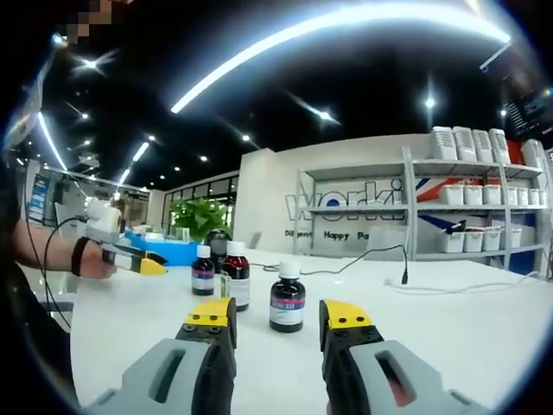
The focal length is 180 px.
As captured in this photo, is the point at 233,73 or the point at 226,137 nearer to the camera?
the point at 233,73

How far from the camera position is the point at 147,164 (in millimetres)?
4437

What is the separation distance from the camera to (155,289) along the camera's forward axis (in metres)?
0.276

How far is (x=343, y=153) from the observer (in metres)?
2.848

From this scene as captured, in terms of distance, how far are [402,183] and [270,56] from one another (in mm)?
2512

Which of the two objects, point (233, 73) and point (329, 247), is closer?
point (233, 73)

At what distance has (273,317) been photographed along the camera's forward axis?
0.700 ft

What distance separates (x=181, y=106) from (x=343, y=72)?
2.288 metres

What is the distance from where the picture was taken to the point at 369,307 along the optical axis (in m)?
0.286

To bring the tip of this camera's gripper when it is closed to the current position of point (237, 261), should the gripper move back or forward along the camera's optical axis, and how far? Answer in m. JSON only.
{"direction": "forward", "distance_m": 0.146}

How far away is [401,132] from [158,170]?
21.645 ft

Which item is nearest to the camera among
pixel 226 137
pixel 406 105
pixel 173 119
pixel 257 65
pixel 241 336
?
pixel 241 336

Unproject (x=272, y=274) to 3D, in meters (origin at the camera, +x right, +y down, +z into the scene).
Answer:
(-0.038, 0.204, 0.584)

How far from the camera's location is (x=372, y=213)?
2.468 metres

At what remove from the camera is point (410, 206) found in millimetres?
1668

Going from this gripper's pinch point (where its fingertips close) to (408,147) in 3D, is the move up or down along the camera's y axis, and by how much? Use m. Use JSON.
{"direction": "up", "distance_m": 0.863}

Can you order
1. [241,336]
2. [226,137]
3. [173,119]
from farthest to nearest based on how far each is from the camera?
1. [226,137]
2. [173,119]
3. [241,336]

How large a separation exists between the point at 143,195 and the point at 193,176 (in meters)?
2.260

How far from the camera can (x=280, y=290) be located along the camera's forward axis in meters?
0.218

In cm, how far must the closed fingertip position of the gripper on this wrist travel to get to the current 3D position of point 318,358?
10.0

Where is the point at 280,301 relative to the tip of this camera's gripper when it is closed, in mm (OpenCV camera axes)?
(-16, 56, 84)

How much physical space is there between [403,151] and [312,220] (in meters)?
1.717

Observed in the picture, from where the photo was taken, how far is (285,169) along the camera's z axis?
3.398 m

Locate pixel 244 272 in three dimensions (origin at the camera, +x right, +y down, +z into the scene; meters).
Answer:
(-0.062, 0.094, 0.272)

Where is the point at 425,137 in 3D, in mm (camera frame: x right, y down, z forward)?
(2265, -1203, 2087)

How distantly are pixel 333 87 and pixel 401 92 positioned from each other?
3.420 feet
